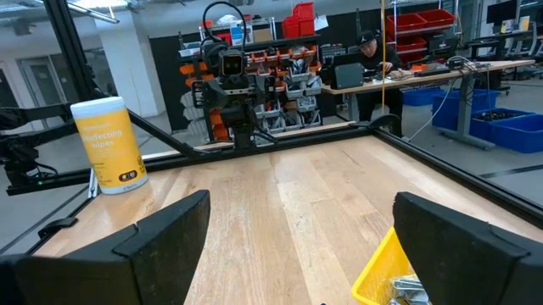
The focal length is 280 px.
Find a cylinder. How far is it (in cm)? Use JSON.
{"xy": [100, 114], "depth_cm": 58.0}
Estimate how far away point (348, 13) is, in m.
4.808
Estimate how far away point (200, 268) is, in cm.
36.0
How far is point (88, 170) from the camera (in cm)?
76.2
